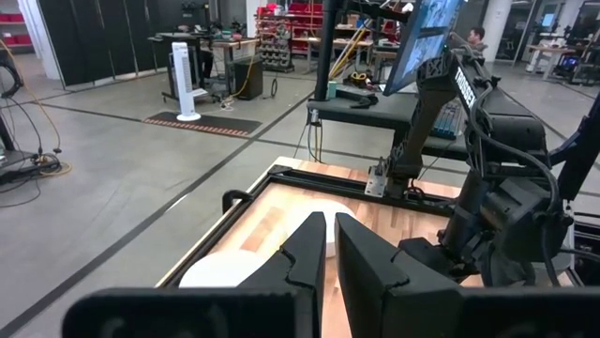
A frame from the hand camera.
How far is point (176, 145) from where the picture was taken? Approximately 3.28 m.
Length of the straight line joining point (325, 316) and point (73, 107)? Approximately 5.06 m.
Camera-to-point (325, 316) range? Approximately 0.53 m.
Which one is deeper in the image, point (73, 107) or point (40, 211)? Point (73, 107).
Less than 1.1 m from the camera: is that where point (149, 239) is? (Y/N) N.
